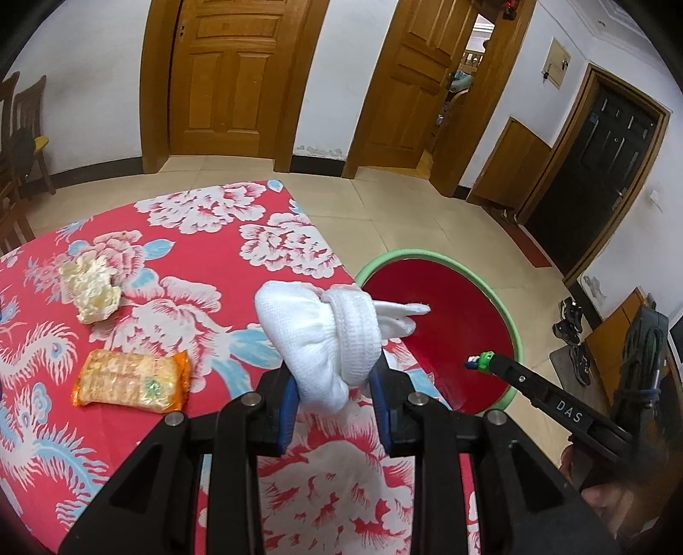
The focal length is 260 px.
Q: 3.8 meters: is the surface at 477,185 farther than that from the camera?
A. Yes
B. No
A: B
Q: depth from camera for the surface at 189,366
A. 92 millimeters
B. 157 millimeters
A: B
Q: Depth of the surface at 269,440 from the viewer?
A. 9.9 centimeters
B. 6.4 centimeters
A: B
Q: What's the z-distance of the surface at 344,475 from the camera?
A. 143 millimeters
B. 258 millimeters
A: A
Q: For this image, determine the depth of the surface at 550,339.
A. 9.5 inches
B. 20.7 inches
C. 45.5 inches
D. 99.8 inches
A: C
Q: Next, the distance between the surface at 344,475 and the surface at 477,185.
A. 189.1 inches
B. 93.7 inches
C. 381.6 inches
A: B
